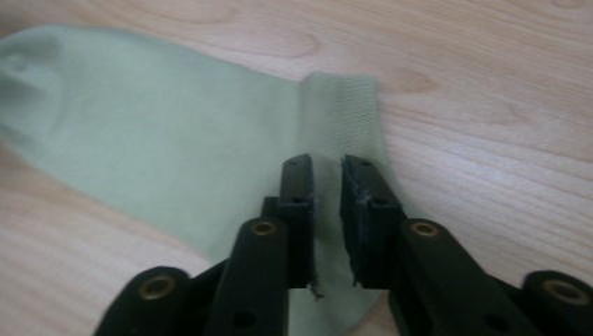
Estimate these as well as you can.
Is the gap between the camera and the ribbed cuff seen at (x=343, y=112) smaller than 0.2 metres?
[A] No
[B] Yes
=> [B] Yes
the point at (x=210, y=219) further than 0.058 metres from cam
[A] No
[B] Yes
=> [B] Yes
Give me the range from the camera to the point at (x=70, y=284).
[A] 0.06 metres
[B] 0.03 metres
[C] 0.12 metres
[D] 0.26 metres
=> [C] 0.12 metres
Distance of the point at (x=476, y=116) from the lens?
[A] 0.49 metres
[B] 0.24 metres
[C] 0.12 metres
[D] 0.99 metres
=> [C] 0.12 metres
Measure the straight-line distance from the point at (x=112, y=289) to the ribbed cuff seen at (x=343, y=112).
[A] 0.11 metres
[B] 0.21 metres
=> [A] 0.11 metres
Does the point at (x=112, y=289) fall at a range of less than 0.2 metres from the camera?
[A] No
[B] Yes
=> [B] Yes
The point at (x=431, y=53) is how far from the camera?
[A] 0.13 metres
[B] 0.07 metres
=> [A] 0.13 metres
